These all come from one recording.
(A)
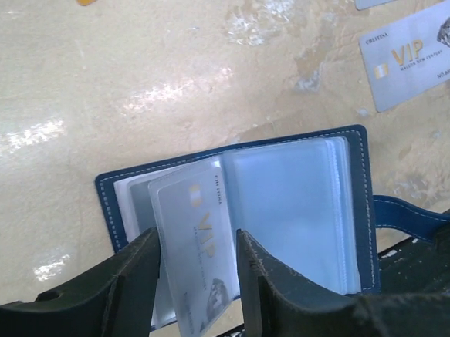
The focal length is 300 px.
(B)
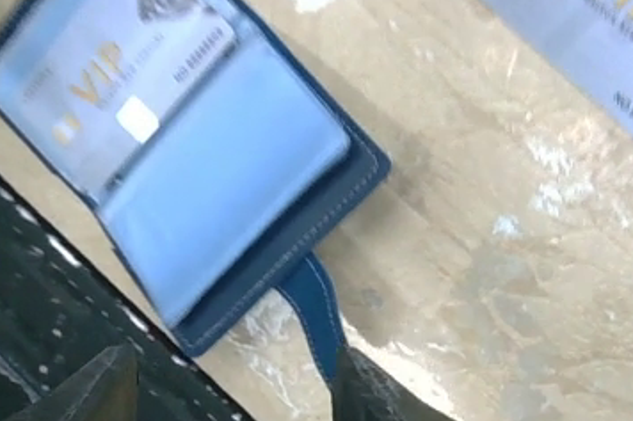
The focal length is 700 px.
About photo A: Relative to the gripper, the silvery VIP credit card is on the right.
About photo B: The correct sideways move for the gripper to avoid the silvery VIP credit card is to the right.
